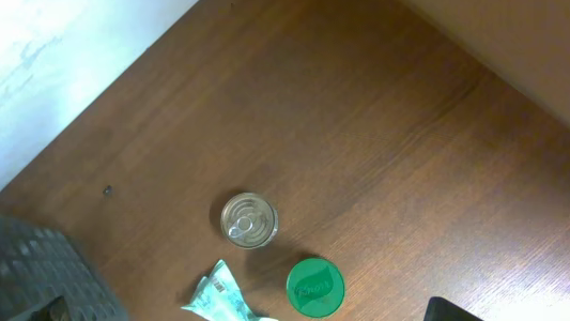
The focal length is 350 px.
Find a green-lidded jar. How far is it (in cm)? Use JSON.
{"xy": [314, 285], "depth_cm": 38.9}
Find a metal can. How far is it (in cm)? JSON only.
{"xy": [248, 213], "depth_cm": 47.3}
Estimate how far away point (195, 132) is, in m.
0.546
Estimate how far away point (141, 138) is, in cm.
56.5
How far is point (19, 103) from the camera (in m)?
0.505
